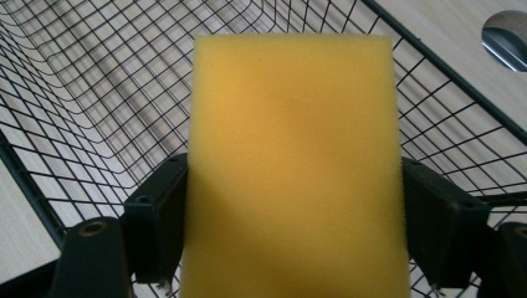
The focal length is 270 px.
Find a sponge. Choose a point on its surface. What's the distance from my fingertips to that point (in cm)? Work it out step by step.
Where the fingertips would meet: pixel (284, 164), depth ≈ 11.2 cm
Sponge: pixel (295, 168), depth ≈ 7.8 cm
Ahead = object depth − fingertip depth = 7.8 − 11.2 = -3.4 cm
Right of the fingertips ≈ 0.0 cm
Down from the fingertips ≈ -0.1 cm
Straight-line distance = √(ahead² + right² + down²) = √((-3.4)² + 0.0² + (-0.1)²) = 3.4 cm
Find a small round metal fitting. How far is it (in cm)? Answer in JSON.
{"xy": [506, 41], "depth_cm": 21.6}
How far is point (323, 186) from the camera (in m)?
0.078
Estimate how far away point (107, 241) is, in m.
0.056
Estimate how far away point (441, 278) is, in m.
0.064
